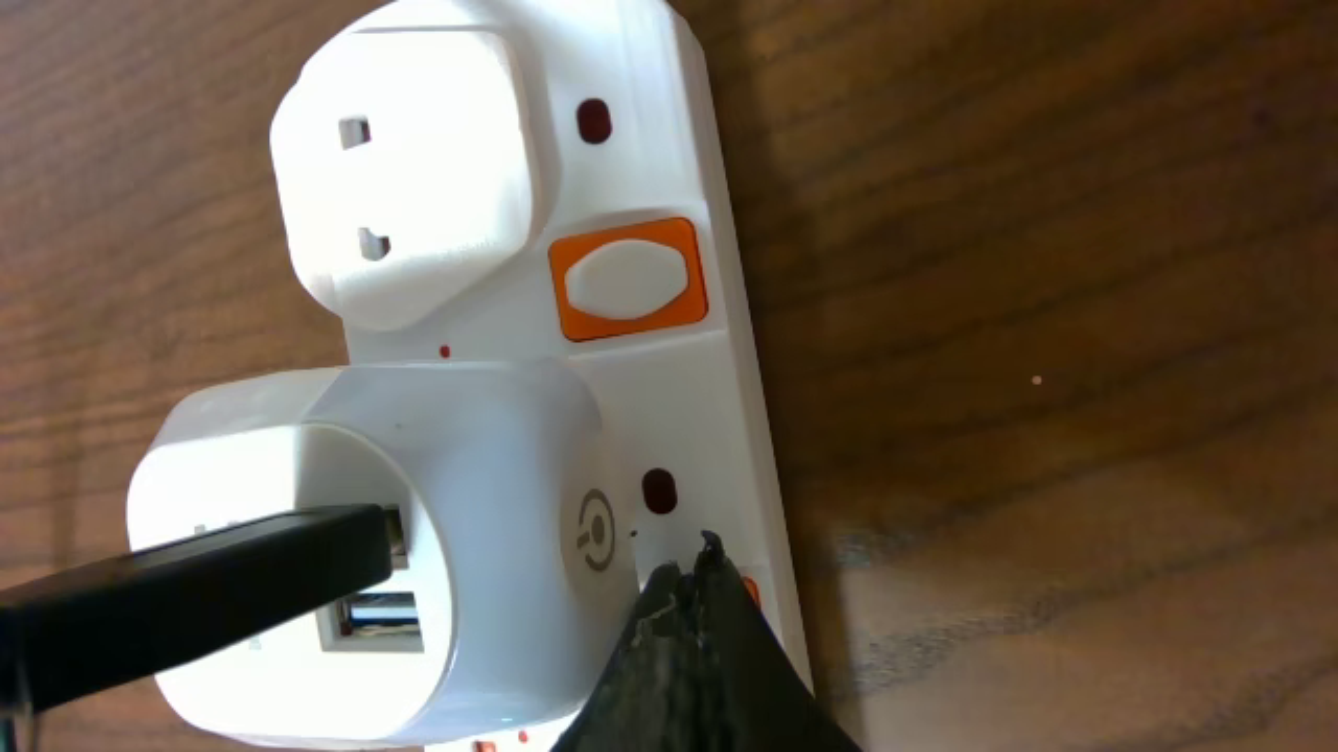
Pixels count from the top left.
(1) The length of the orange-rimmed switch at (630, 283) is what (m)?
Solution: 0.02 m
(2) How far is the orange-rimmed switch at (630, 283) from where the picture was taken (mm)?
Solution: 100 mm
